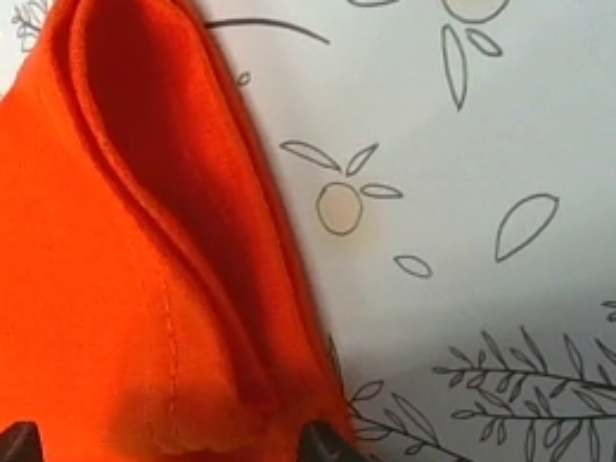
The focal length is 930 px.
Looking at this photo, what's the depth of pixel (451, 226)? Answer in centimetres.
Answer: Around 12.5 centimetres
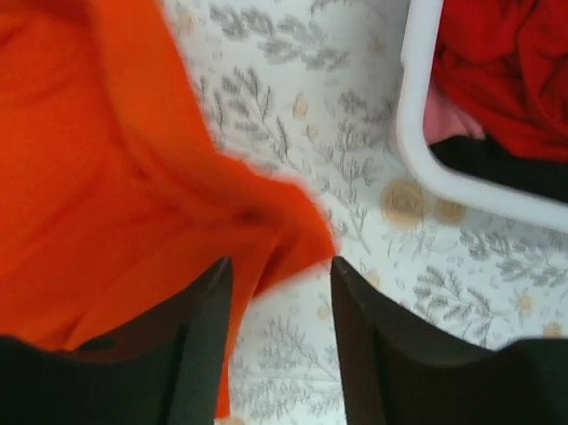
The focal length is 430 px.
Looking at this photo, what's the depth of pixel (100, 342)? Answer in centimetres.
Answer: Around 7.5 centimetres
